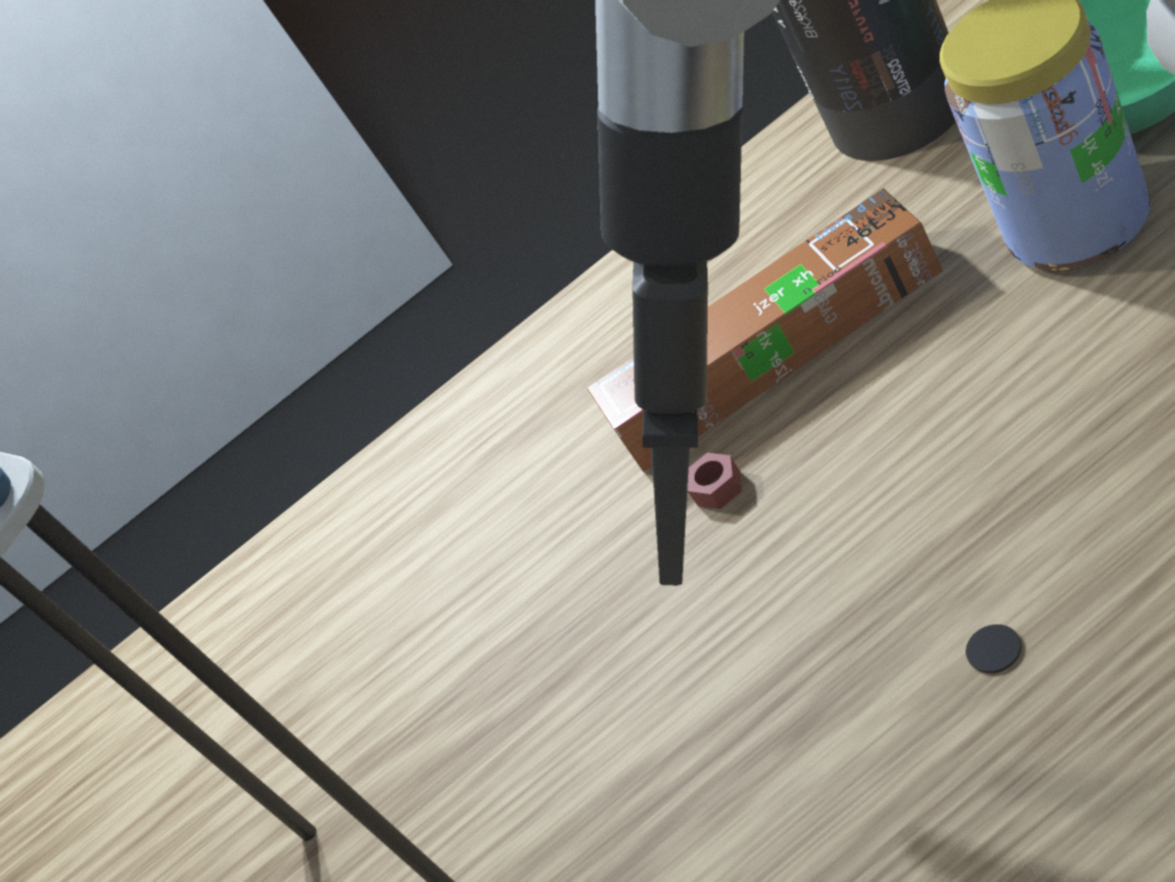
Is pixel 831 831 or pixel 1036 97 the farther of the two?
pixel 1036 97

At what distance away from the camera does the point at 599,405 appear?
913 millimetres

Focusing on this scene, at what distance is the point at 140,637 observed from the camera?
103.1cm

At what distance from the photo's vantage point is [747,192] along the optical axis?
3.408 ft

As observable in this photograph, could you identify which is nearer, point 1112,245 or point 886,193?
point 1112,245

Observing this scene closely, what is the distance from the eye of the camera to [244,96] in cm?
199.2

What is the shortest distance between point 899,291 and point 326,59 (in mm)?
2073

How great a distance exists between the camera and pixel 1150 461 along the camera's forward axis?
2.531 ft

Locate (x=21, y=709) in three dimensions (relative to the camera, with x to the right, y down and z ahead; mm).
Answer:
(-699, 330, 2054)

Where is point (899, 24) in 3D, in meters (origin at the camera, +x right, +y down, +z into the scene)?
(0.175, -0.233, 0.935)

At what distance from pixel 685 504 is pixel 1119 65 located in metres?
0.452

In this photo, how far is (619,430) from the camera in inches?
35.30

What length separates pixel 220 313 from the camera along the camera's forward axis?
211.5 centimetres

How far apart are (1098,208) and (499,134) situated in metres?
1.645

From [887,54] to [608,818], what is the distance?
457 mm

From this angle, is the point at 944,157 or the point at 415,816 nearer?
the point at 415,816

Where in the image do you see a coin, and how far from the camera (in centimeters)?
(993,649), 74.3 centimeters

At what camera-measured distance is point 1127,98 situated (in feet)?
3.049

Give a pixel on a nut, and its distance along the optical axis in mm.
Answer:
[718,489], 868 mm
